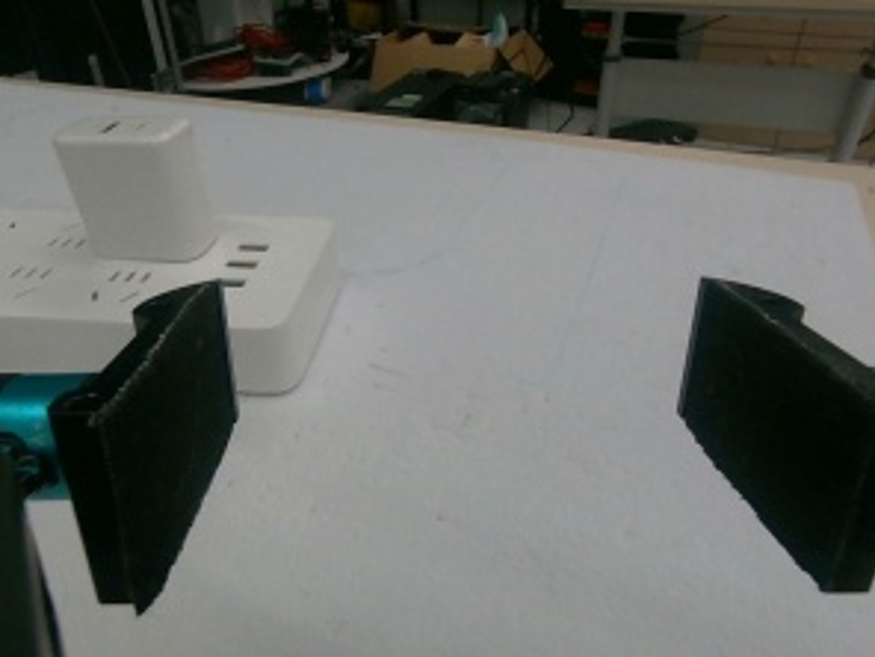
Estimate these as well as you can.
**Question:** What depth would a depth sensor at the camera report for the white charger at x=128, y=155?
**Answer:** Approx. 22.7 cm.

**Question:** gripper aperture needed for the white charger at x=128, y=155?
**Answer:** Approx. 4.9 cm.

